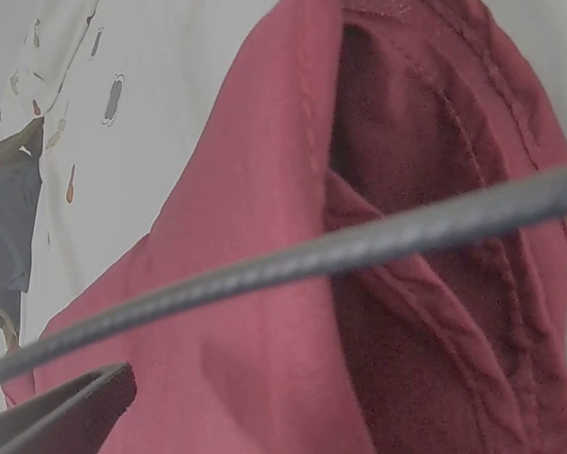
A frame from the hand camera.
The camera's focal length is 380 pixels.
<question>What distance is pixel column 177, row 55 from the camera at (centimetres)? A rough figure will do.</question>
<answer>19 cm</answer>
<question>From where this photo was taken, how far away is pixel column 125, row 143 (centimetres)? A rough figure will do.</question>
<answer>24 cm</answer>
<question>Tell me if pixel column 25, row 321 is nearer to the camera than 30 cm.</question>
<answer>nope</answer>
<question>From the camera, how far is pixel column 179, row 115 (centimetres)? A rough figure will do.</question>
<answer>17 cm</answer>
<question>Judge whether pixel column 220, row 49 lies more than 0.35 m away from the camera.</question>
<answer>nope</answer>
